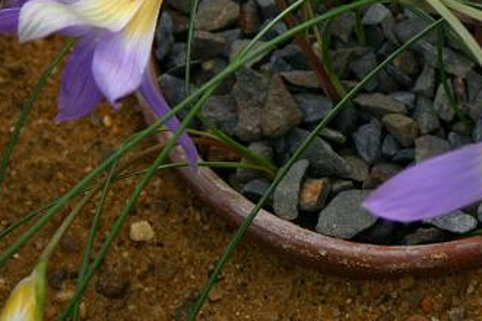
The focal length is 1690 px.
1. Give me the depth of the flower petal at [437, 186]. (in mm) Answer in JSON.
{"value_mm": 402}
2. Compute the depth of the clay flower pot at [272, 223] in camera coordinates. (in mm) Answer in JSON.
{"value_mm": 512}
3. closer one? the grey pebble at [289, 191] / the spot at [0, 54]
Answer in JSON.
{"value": "grey pebble at [289, 191]"}
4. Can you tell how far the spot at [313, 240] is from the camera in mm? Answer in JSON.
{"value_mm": 509}
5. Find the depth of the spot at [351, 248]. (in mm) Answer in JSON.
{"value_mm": 507}
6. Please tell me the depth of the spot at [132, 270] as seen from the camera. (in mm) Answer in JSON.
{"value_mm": 546}
